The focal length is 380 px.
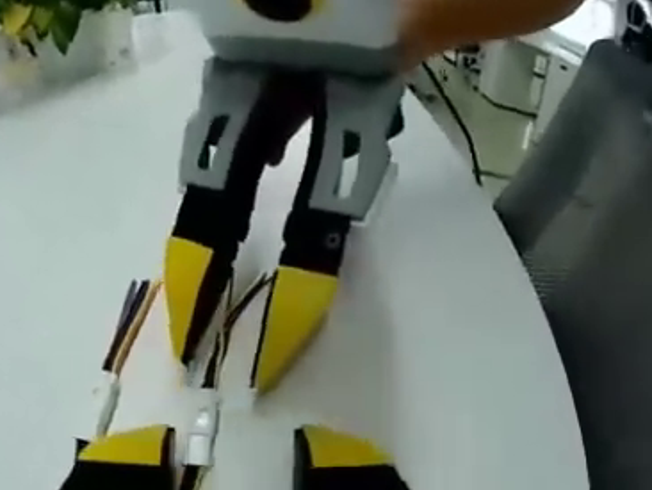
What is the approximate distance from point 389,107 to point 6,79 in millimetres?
632

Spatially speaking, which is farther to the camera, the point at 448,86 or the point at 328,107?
the point at 448,86

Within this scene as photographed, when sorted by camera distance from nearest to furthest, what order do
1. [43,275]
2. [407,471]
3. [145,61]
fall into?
[407,471] → [43,275] → [145,61]

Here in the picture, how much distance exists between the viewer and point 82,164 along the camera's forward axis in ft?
0.929

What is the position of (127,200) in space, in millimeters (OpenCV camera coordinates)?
(-144, -34, 248)

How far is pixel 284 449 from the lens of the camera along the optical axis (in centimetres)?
13.5

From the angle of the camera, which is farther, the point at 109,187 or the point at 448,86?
the point at 448,86

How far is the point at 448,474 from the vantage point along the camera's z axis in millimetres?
133

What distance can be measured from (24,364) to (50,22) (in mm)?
542

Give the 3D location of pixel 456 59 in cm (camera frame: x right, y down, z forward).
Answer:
(168.7, -218.1, 397.1)

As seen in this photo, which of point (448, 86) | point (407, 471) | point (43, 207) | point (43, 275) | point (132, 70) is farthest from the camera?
point (448, 86)

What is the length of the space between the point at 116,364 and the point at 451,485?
0.160 metres

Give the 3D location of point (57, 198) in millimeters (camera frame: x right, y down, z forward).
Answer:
(-210, -39, 242)

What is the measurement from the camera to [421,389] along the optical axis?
0.164 meters

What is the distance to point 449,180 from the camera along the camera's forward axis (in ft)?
1.028

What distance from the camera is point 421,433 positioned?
147 mm

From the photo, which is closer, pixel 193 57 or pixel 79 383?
pixel 79 383

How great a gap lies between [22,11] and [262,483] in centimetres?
64.7

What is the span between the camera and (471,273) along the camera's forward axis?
0.228 metres

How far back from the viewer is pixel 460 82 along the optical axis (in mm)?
3755

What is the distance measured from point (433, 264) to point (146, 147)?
10.50 inches

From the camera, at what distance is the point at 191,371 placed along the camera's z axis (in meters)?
0.155

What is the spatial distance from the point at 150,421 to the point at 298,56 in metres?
0.163
